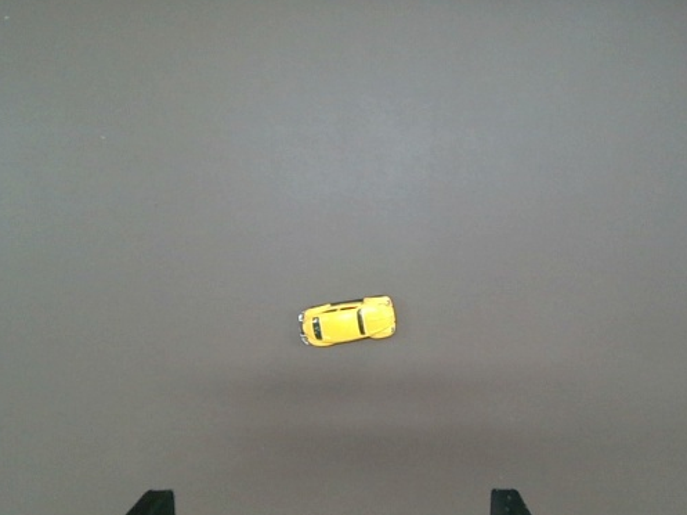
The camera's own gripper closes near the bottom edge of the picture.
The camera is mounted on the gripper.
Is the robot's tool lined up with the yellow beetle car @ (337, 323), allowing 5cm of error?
Yes.
